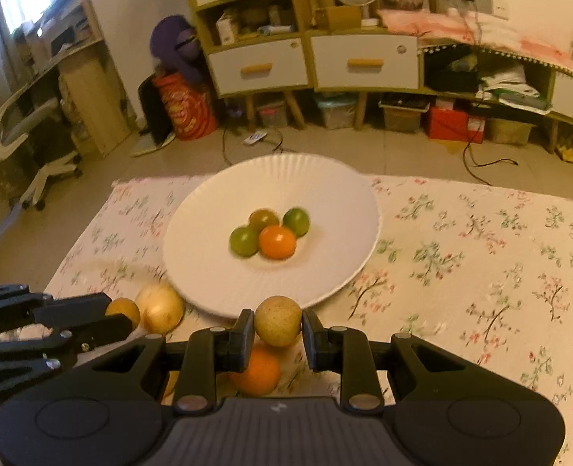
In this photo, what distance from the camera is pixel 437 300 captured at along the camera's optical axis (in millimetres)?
220

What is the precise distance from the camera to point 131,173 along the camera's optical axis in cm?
122.5

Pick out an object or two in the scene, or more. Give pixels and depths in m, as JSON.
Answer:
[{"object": "floral cloth", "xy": [477, 265], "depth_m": 0.233}, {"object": "pale round fruit", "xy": [160, 309], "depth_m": 0.235}, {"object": "small yellow-brown fruit", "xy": [278, 318], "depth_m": 0.138}, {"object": "orange", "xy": [257, 372], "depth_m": 0.187}]

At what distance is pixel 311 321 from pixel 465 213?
0.832 ft

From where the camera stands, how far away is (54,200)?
1.315m

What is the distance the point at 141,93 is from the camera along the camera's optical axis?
108.0cm

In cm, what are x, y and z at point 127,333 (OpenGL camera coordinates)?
(-9.9, -6.1, -15.5)

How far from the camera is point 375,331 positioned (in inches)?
8.38

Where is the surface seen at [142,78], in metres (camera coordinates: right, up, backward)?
(-0.817, 0.900, -1.365)

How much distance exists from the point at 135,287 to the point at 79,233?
992mm

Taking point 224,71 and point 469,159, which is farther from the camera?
point 224,71

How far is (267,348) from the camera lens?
20.4 centimetres

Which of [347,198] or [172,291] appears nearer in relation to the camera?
[172,291]

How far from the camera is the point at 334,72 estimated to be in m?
0.904

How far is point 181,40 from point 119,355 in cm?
126.1

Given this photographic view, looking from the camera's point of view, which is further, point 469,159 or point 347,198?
point 469,159

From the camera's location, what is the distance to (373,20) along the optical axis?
2.652 ft

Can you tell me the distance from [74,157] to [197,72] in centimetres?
110.3
